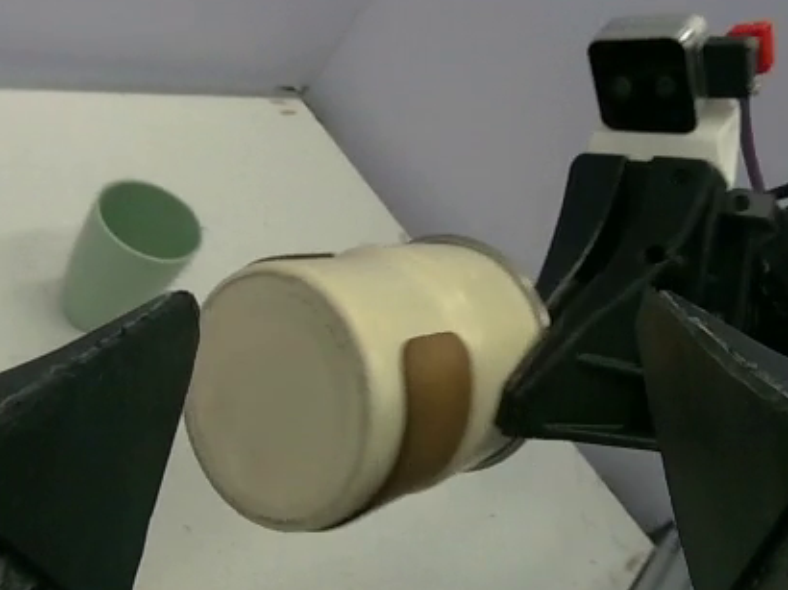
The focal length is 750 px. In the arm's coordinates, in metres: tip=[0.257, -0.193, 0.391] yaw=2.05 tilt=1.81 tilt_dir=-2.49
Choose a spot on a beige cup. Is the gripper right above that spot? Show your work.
Beige cup: at (352, 369)
Spot straight below the gripper: (347, 415)
Error right in the image ≈ -0.004 m
Error up in the image ≈ 0.005 m
Image right, in the arm's axes = (cos(yaw), sin(yaw)) = (cos(2.05), sin(2.05)) = (-0.461, 0.887)
Image up, in the arm's axes = (-sin(yaw), cos(yaw)) = (-0.887, -0.461)
Move = error right × image right + error up × image up = -0.004 × (-0.461, 0.887) + 0.005 × (-0.887, -0.461) = (-0.003, -0.006) m
Target = tip + move = (0.257, -0.193) + (-0.003, -0.006) = (0.254, -0.199) m
Length of the move = √((-0.003)² + (-0.006)²) = 0.007 m
Lined up (within 0.02 m)? 0.007 < 0.02, so yes
